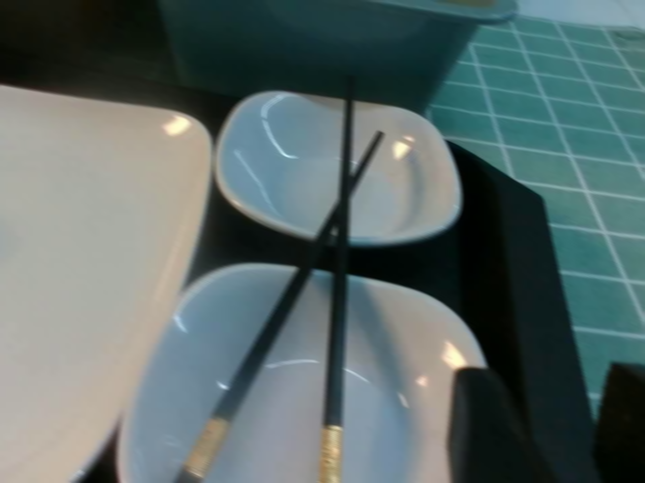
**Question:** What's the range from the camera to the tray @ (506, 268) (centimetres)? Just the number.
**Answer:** 27.9

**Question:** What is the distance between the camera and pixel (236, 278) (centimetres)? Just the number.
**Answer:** 24.5

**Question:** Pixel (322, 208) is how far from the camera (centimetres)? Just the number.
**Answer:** 32.9

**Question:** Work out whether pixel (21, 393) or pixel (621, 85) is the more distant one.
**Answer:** pixel (621, 85)

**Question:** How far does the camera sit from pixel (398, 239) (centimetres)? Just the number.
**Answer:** 27.4

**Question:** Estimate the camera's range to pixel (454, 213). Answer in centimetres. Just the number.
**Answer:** 28.9

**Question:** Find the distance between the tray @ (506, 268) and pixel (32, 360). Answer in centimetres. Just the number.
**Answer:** 20.2

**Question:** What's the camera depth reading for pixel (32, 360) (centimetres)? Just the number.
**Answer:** 23.2

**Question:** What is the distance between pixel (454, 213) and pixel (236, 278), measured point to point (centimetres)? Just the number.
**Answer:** 11.0

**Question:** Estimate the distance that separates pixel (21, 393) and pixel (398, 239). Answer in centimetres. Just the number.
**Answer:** 16.2

